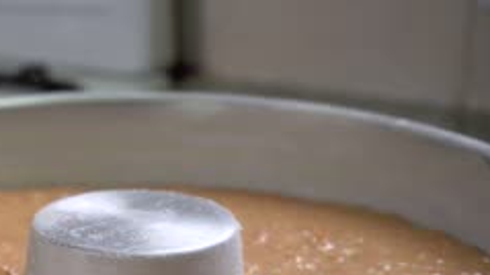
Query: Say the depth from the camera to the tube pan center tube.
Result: 0.610 m or so.
